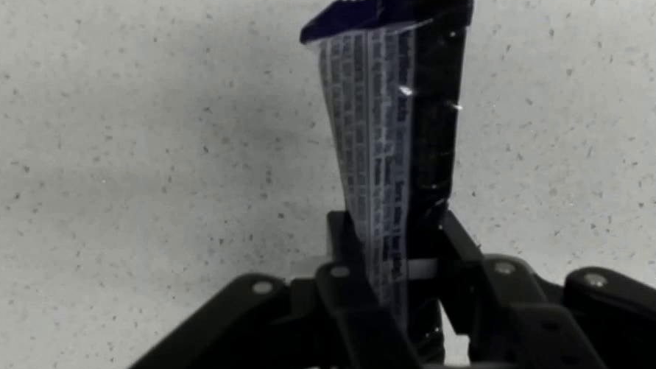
Q1. Estimate how far from the lens the wrapped bar at column 382, row 100 is.
[A] 13.5 cm [B] 24.1 cm [C] 7.6 cm
A1. [A]

Q2. Say the depth of the point at column 147, row 257.
[A] 24.2 cm [B] 12.6 cm [C] 6.6 cm
A2. [A]

Q3. Say whether the point at column 629, row 208 sits closer to the lens than the point at column 27, row 12 does.
[A] Yes [B] No
A3. [B]

Q4. Camera distance of the point at column 490, row 99?
[A] 64.9 cm [B] 21.6 cm [C] 37.4 cm
A4. [B]

